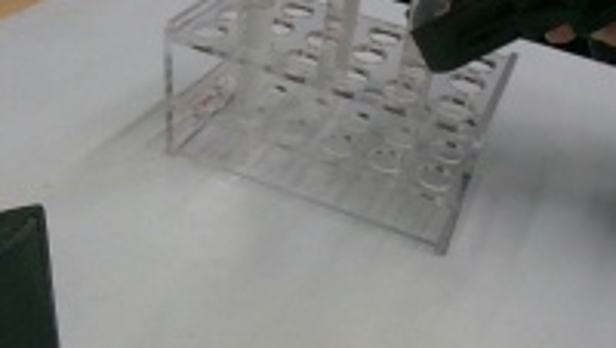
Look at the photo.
(1) Taking 0.1 metres as the threshold, is point column 7, row 241 beyond it from the camera?
Options: No | Yes
Solution: No
(2) Taking 0.2 metres as the threshold, is point column 571, row 207 beyond it from the camera?
Options: No | Yes
Solution: Yes
(3) Taking 0.2 metres as the threshold, is point column 254, row 263 beyond it from the camera?
Options: No | Yes
Solution: Yes
(4) Taking 0.15 metres as the threshold, is point column 599, row 186 beyond it from the camera?
Options: Yes | No
Solution: Yes
(5) Taking 0.7 metres as the threshold, is point column 207, row 47 beyond it from the camera?
Options: Yes | No
Solution: No
(6) Taking 0.1 metres as the threshold, is point column 509, row 269 beyond it from the camera?
Options: No | Yes
Solution: Yes
